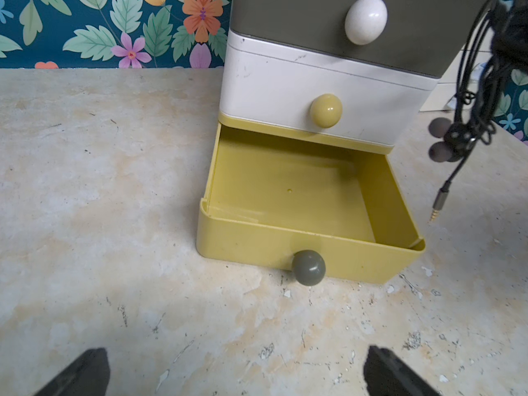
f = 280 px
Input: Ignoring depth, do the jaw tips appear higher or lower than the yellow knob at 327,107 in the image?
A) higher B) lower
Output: B)
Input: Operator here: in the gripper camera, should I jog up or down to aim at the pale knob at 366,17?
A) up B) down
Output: A)
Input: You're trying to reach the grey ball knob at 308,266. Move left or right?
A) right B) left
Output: A)
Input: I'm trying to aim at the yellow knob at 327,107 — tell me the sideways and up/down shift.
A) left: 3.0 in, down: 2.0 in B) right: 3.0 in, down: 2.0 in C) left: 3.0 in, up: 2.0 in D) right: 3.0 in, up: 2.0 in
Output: D)
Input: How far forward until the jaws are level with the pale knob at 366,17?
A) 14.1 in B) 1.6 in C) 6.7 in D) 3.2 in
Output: C)
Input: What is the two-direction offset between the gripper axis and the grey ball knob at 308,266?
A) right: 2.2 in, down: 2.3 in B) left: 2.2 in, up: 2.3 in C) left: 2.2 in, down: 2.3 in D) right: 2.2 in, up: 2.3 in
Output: A)
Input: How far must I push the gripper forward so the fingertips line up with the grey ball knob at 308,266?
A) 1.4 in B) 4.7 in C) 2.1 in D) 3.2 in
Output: B)
